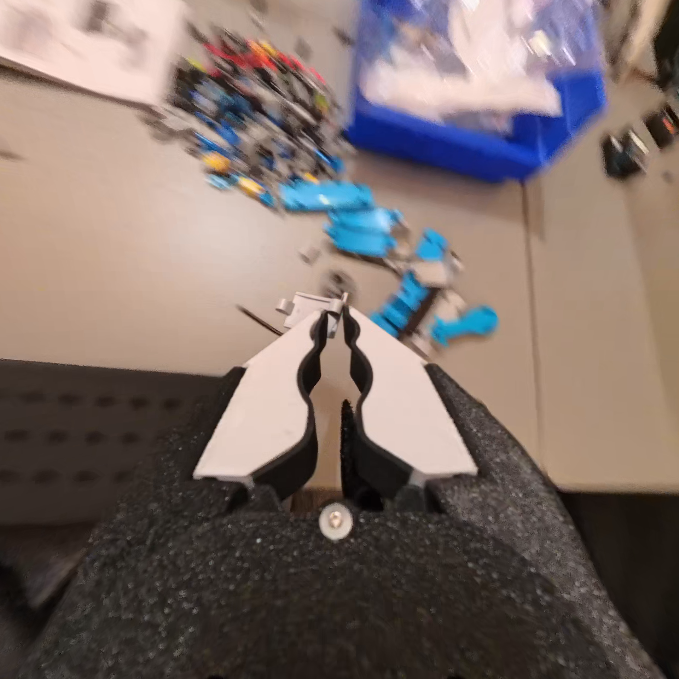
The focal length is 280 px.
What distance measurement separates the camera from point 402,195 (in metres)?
0.30

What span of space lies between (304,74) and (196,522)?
15.37 inches

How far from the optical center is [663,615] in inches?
21.17

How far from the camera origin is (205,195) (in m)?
0.25

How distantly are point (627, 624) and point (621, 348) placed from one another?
1.899 feet

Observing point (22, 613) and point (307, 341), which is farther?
point (22, 613)

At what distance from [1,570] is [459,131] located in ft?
1.56

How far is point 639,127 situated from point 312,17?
486 mm

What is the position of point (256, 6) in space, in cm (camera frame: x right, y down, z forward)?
(-8.7, -35.0, 29.9)

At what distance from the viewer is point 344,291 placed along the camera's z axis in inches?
9.90

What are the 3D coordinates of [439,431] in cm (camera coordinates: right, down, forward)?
(2.5, 2.4, 7.2)

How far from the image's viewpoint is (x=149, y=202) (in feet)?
0.79

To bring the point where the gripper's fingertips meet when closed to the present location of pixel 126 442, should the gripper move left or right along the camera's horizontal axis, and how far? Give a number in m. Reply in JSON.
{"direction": "left", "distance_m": 0.142}

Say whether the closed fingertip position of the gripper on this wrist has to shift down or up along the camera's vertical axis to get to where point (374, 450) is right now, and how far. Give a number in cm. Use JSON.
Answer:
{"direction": "down", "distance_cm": 4.2}

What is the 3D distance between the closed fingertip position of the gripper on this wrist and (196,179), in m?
0.21

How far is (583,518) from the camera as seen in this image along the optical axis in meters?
0.53

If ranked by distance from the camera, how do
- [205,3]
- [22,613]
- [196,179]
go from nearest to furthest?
[22,613], [196,179], [205,3]

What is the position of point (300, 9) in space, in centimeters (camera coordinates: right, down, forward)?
(-4.3, -36.2, 31.2)

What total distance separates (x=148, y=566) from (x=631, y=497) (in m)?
0.83

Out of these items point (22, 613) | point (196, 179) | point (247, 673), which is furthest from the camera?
point (196, 179)

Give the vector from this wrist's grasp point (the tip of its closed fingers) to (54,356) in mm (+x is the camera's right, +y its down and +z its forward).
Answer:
(-207, 27, 56)

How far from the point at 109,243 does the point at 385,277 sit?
237mm

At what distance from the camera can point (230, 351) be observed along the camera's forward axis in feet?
0.78

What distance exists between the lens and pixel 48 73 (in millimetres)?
233

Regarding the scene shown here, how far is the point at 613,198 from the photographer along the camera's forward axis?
37.9 centimetres

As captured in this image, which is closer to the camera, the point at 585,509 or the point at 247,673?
the point at 247,673

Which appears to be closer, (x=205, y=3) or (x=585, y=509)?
(x=205, y=3)
